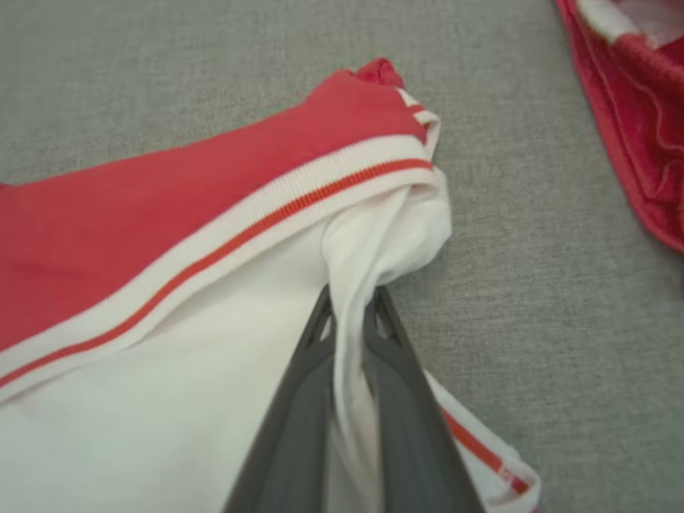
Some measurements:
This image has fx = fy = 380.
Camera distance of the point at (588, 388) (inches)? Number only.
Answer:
4.2
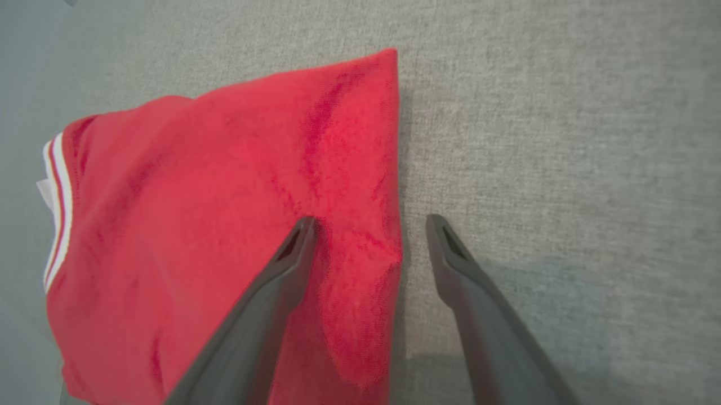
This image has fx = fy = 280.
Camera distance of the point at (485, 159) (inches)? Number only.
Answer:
3.8
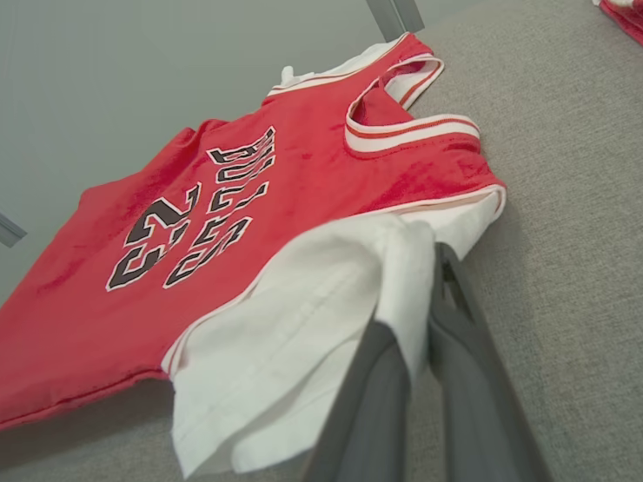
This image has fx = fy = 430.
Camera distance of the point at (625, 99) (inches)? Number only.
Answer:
7.7
